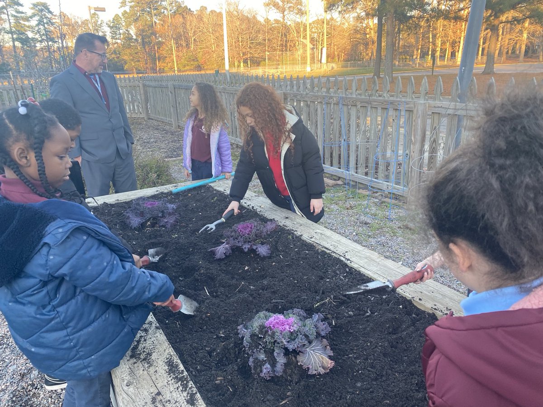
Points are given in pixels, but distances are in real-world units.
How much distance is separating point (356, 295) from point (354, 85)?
481 centimetres

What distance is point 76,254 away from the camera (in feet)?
4.62

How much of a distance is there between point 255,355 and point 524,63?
4321 centimetres

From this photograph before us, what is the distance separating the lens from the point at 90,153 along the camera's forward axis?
4.25 m

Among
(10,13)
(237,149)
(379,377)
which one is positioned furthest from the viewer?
(10,13)

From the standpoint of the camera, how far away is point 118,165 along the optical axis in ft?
14.8

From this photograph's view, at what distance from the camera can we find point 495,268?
86 cm

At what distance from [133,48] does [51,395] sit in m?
53.7

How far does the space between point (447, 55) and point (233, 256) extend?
157 ft

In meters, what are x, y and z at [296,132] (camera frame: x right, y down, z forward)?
(0.22, -0.61, 3.11)

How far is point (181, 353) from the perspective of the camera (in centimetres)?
183

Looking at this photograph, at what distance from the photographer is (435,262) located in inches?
63.1

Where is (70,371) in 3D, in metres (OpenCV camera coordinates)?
(-0.88, 0.73, 1.57)

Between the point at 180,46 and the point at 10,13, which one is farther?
the point at 180,46

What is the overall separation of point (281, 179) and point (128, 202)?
1.78 metres

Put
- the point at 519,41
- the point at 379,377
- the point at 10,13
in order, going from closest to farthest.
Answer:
1. the point at 379,377
2. the point at 519,41
3. the point at 10,13

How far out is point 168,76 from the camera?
44.7 ft

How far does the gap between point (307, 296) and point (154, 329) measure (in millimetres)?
901

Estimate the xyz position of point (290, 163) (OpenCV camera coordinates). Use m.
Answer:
(0.17, -0.35, 3.18)

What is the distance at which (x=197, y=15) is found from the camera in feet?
176

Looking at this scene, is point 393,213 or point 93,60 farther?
point 393,213

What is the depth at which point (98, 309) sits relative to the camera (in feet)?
5.25

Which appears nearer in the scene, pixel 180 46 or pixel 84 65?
pixel 84 65
